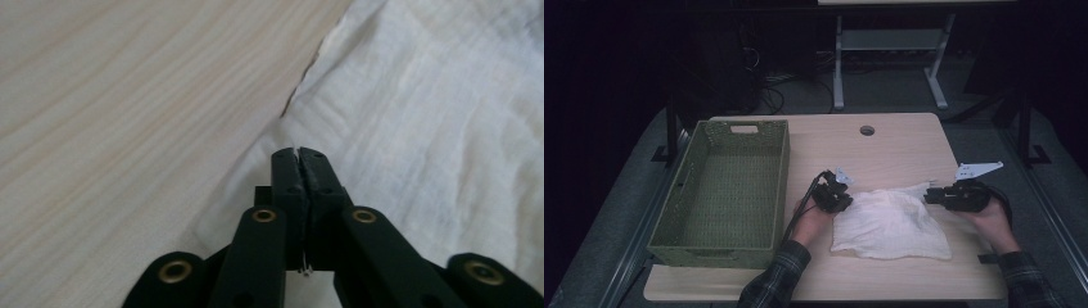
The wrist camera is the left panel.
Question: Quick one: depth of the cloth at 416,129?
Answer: About 14.1 centimeters.

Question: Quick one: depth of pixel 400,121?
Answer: About 14.2 centimeters.

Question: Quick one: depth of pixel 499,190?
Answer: About 12.8 centimeters.

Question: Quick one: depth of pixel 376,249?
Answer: About 5.9 centimeters.

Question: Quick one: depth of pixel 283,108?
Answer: About 14.6 centimeters.

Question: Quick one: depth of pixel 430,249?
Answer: About 11.7 centimeters.

